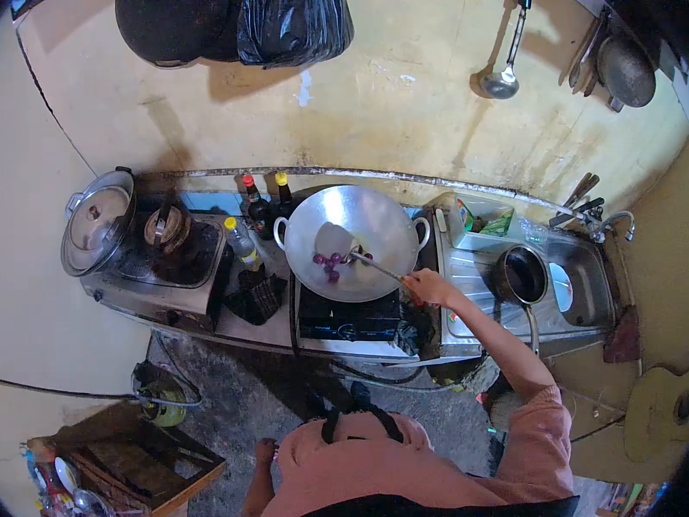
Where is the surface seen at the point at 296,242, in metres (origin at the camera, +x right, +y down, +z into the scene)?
(-0.121, -0.040, 0.665)

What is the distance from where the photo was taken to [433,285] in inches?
17.08

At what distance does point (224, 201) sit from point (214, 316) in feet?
1.333

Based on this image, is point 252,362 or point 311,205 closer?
point 311,205

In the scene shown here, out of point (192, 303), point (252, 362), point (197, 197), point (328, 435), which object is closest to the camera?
point (328, 435)

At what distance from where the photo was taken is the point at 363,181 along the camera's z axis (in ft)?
2.457

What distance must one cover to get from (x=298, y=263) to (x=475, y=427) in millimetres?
1405

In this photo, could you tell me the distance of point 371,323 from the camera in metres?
0.712

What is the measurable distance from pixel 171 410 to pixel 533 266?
60.83 inches

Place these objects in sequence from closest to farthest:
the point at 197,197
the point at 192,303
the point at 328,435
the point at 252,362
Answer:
the point at 328,435
the point at 192,303
the point at 197,197
the point at 252,362

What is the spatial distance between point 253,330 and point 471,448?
141.7cm

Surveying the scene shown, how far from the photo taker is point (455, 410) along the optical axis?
1.205 m

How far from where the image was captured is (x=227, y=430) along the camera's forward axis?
100.7cm

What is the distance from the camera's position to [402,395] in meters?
1.202

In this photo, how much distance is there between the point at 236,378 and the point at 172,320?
61.5 centimetres

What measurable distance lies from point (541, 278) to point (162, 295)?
1.187m

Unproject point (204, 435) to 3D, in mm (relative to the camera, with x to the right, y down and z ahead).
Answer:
(-673, 878, 952)

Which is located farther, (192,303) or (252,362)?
(252,362)

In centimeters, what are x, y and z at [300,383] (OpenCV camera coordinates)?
(-21.1, 61.3, 118.7)

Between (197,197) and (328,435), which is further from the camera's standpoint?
(197,197)

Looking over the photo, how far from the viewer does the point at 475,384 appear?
0.953 metres

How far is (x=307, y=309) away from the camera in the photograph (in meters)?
0.704

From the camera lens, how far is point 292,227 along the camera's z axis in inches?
26.36
